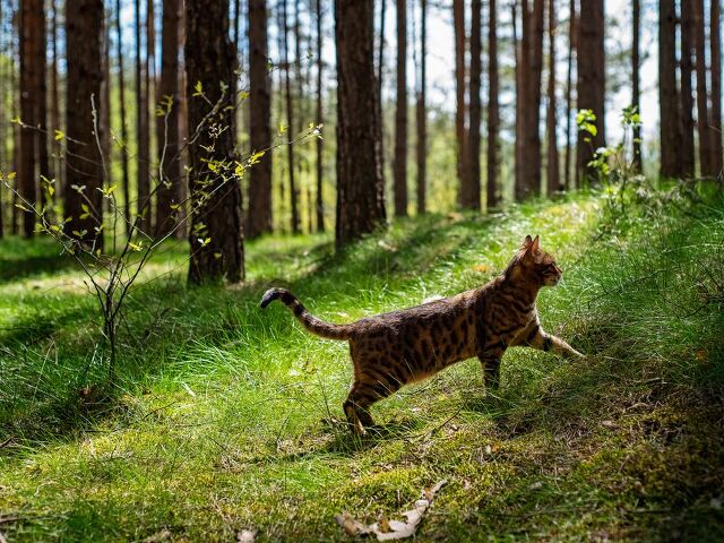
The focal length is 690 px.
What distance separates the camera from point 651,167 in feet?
61.2

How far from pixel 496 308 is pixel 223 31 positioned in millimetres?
5214

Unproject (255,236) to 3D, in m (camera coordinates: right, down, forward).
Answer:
(-2.53, -0.82, 16.26)

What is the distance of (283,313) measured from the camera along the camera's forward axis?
6285 millimetres

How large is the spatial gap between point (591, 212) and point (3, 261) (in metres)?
11.1

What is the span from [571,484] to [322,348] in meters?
2.57

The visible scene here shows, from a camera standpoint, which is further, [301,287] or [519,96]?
[519,96]

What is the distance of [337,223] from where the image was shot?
9.90 metres

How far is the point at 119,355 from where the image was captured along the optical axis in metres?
5.49

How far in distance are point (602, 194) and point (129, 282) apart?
541 cm

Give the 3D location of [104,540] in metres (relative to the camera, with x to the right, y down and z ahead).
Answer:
(-1.20, 1.25, 3.22)

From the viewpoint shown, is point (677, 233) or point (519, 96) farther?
point (519, 96)

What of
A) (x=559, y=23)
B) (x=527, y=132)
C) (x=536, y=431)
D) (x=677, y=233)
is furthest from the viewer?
(x=559, y=23)

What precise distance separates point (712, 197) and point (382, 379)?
4.24 meters

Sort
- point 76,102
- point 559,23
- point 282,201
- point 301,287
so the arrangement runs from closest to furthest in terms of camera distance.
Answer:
point 301,287
point 76,102
point 559,23
point 282,201

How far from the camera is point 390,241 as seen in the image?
362 inches

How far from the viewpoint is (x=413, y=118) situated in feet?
157

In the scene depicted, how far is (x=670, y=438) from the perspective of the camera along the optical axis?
3.40 m

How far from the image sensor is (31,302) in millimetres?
8428

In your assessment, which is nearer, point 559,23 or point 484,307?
point 484,307

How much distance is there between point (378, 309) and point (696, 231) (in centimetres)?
268

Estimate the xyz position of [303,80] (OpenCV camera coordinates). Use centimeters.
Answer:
(-246, -804, 2893)

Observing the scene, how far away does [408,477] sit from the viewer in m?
3.65
